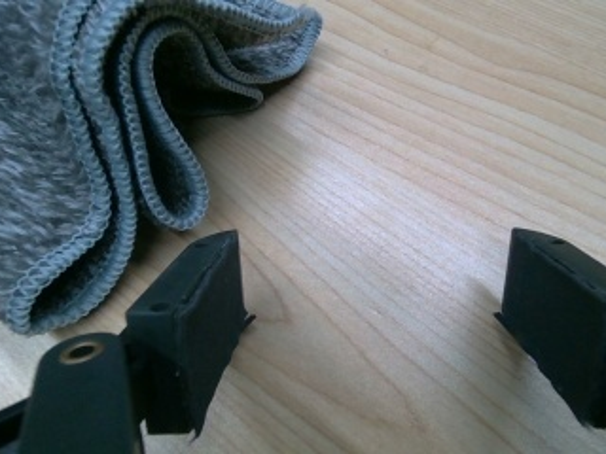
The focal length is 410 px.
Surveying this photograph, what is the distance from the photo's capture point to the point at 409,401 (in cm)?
9.7

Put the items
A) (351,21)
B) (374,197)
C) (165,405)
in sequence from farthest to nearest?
1. (351,21)
2. (374,197)
3. (165,405)

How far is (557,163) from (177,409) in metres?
0.128

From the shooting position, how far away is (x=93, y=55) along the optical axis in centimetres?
10.0

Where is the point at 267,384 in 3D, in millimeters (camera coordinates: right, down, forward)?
(-8, 39, 102)

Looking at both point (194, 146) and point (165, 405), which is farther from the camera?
point (194, 146)

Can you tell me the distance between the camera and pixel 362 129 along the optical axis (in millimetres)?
139

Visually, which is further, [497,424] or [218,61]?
[218,61]

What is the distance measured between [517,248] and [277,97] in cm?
10.0

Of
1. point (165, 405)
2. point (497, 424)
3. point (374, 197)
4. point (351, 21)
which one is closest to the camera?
point (165, 405)

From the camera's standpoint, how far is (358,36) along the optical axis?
0.164m

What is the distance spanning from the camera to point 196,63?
0.419 feet

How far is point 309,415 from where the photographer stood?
0.320 feet

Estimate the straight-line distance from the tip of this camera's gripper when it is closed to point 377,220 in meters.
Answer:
0.014

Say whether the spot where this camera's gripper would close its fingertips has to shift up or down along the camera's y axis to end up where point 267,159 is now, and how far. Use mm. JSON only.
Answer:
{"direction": "up", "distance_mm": 28}

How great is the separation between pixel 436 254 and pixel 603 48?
0.387 feet

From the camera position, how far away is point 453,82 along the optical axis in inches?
5.78

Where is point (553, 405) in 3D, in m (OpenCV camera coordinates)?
(0.060, 0.043, 0.093)

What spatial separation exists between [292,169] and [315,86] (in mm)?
39

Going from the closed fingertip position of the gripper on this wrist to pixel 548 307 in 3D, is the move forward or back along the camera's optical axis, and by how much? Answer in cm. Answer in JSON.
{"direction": "back", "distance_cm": 3.7}

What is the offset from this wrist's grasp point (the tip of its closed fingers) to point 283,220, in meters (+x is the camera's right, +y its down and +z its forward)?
(-0.025, -0.008, 0.012)

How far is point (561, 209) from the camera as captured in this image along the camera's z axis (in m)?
0.118

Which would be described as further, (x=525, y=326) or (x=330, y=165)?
(x=330, y=165)

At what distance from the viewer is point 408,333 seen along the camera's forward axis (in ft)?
0.343

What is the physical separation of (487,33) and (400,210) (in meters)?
0.094

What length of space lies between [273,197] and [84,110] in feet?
0.177

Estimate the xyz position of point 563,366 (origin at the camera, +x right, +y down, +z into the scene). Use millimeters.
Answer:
(47, 25, 71)
